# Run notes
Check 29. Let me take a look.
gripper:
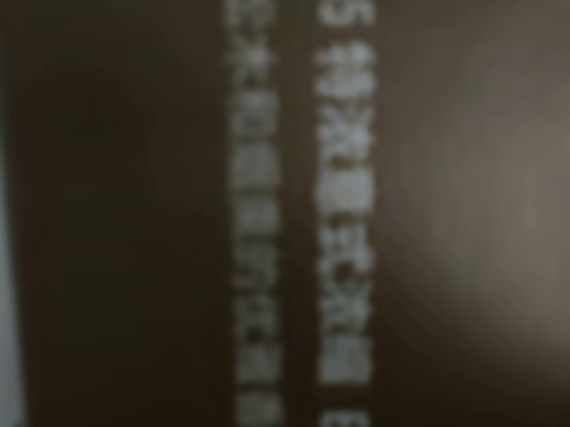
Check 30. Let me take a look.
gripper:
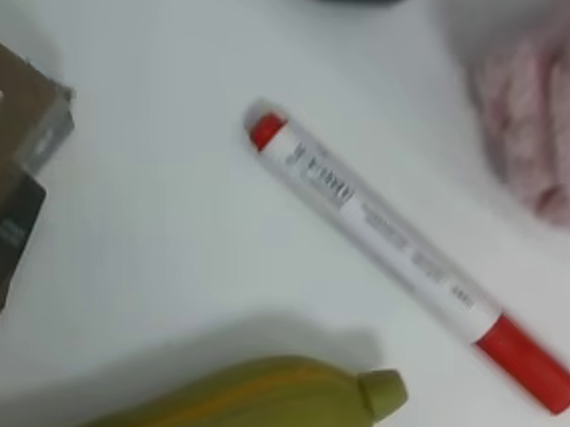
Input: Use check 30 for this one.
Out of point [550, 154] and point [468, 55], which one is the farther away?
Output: Point [468, 55] is deeper.
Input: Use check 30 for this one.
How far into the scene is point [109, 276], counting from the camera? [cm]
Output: I'd estimate 42.4 centimetres.
